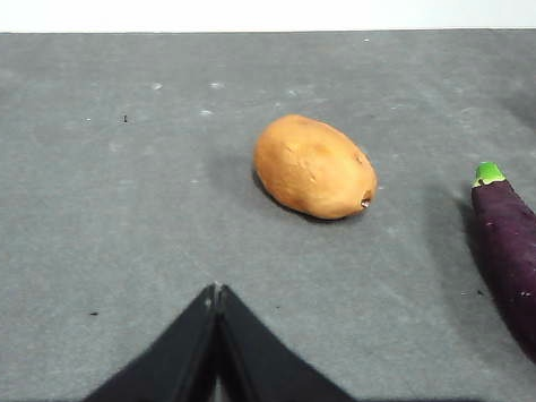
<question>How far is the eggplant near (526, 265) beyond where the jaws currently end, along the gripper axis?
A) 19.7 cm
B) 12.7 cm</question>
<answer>B) 12.7 cm</answer>
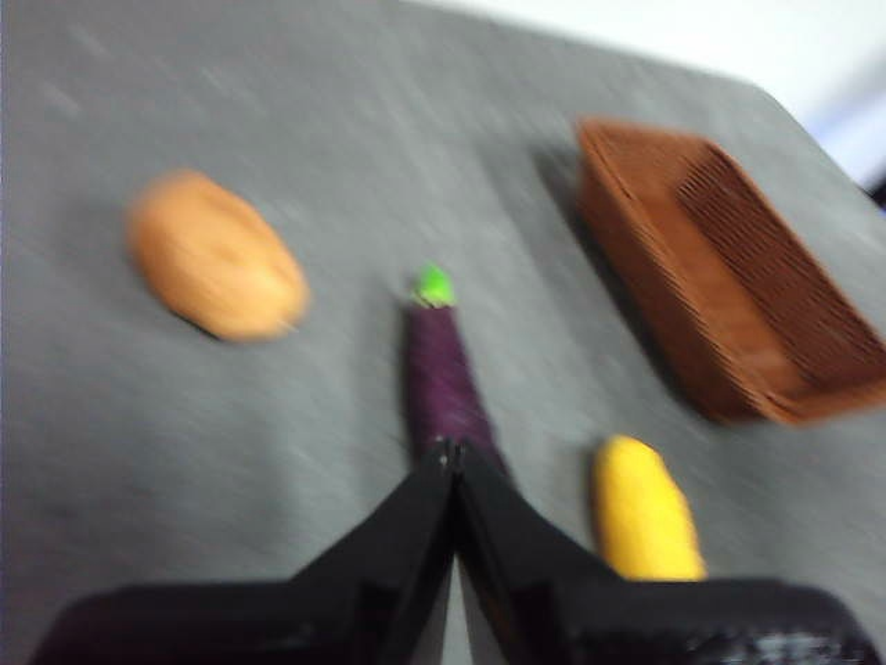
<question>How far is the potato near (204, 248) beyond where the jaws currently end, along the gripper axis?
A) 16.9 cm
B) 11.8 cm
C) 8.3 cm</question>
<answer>A) 16.9 cm</answer>
